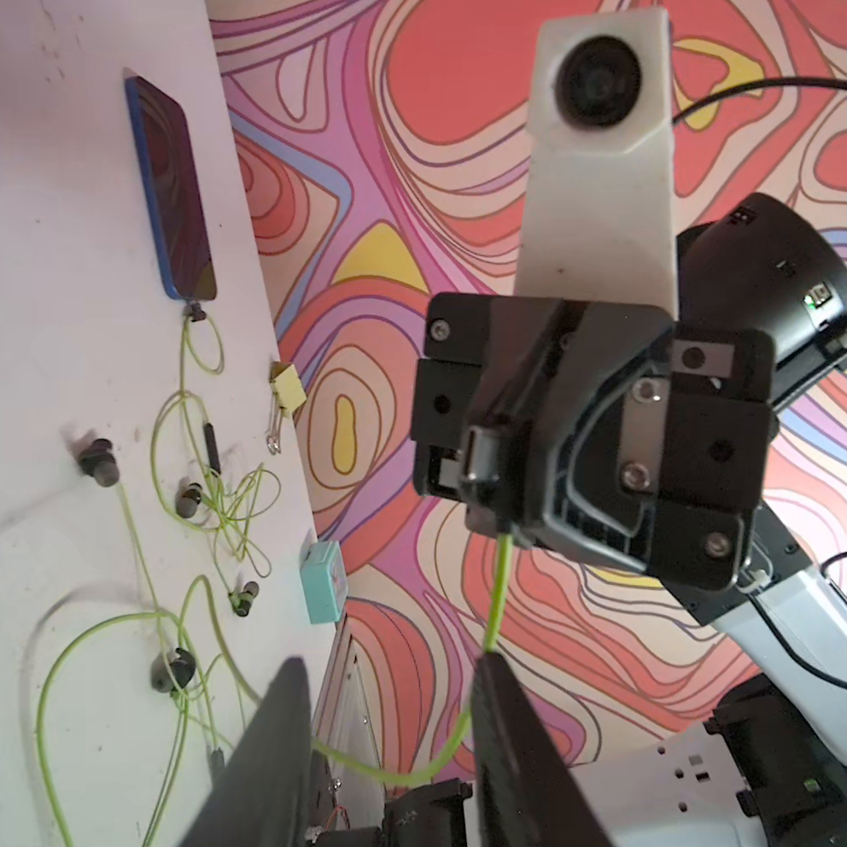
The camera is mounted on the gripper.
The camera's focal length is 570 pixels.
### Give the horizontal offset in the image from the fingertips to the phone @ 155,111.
Best guess: 6.6 inches to the left.

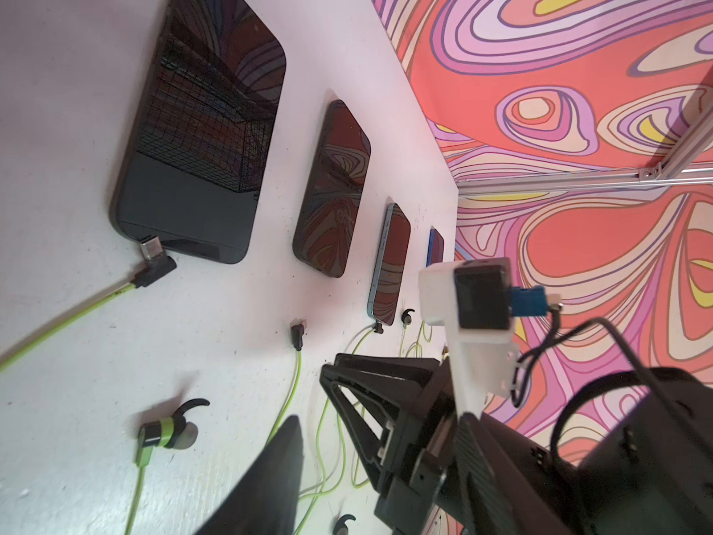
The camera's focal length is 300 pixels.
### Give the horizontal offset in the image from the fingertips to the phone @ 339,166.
Best guess: 1.4 inches to the left.

